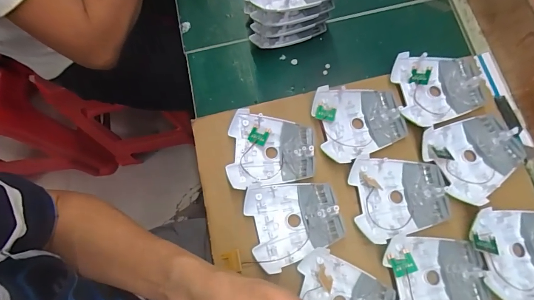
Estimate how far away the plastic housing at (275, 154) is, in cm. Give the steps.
Endpoints: (225, 167), (314, 167)
Real size ≈ 11.5 cm
Size in pixels = 314 - 225 = 89 px
Focal length ≈ 320 px
Distance from the camera = focal length × real size / size in pixels = 320 × 11.5 / 89 = 41.3 cm
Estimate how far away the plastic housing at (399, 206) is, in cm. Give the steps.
Endpoints: (347, 184), (445, 184)
Real size ≈ 11.7 cm
Size in pixels = 445 - 347 = 98 px
Distance from the camera = focal length × real size / size in pixels = 320 × 11.7 / 98 = 38.2 cm
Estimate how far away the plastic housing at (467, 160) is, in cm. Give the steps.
Endpoints: (430, 127), (500, 186)
Real size ≈ 11.2 cm
Size in pixels = √((500 - 430)² + (186 - 127)²) = 92 px
Distance from the camera = focal length × real size / size in pixels = 320 × 11.2 / 92 = 39.0 cm
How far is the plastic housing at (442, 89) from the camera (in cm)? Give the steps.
Endpoints: (390, 79), (481, 79)
Real size ≈ 11.9 cm
Size in pixels = 481 - 390 = 91 px
Distance from the camera = focal length × real size / size in pixels = 320 × 11.9 / 91 = 41.8 cm
